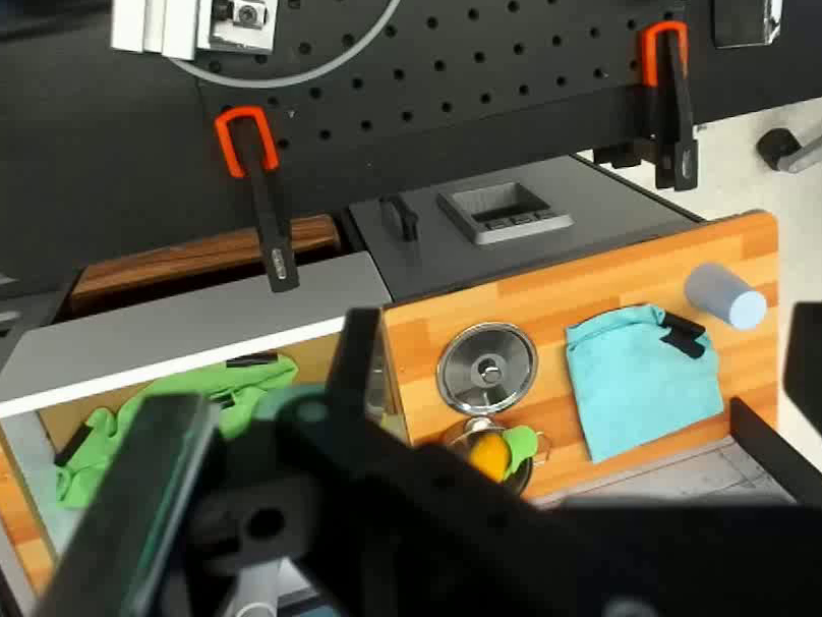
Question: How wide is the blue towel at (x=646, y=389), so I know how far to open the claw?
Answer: 153 millimetres

